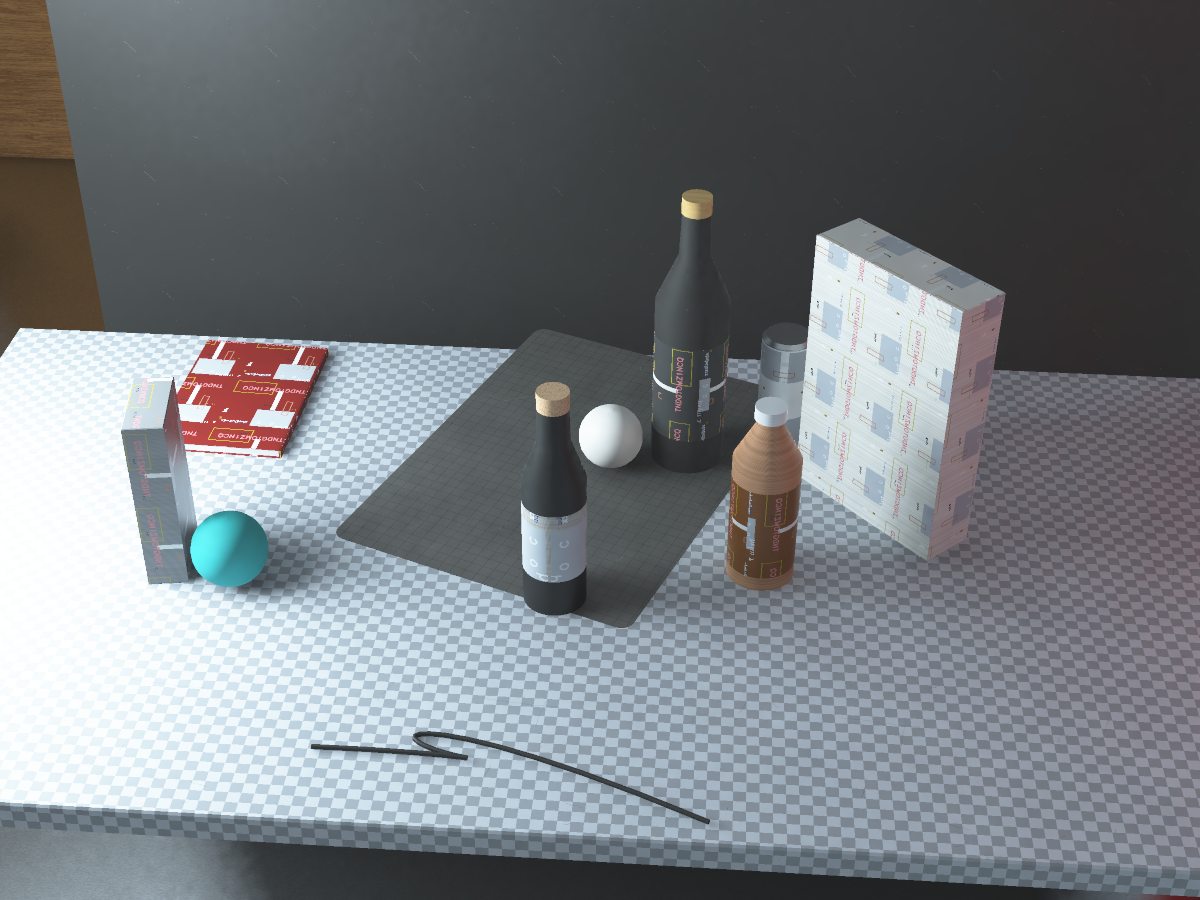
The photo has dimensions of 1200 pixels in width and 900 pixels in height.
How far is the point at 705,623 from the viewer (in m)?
1.633

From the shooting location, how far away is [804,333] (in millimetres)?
1801

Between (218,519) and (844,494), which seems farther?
(844,494)

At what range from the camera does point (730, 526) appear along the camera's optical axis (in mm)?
1658

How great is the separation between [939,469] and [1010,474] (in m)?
0.213

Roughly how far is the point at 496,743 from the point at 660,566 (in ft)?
0.940

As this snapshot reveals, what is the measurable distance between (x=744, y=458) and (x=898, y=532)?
0.711 ft

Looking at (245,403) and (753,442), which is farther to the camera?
(245,403)

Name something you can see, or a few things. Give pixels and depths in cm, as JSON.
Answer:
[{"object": "bottle", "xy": [554, 510], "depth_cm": 156.9}]

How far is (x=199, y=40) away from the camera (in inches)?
84.11

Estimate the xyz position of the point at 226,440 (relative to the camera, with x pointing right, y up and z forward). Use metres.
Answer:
(-0.395, 0.010, 1.854)

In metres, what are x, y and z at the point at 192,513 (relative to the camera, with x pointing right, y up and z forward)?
(-0.399, -0.062, 1.717)

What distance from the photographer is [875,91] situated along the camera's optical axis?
2.113m

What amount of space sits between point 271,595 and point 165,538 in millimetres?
112

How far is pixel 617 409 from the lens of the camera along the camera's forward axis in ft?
5.925

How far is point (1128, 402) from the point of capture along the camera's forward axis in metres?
1.944

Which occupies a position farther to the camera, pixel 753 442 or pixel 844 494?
pixel 844 494

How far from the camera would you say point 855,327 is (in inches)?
65.74
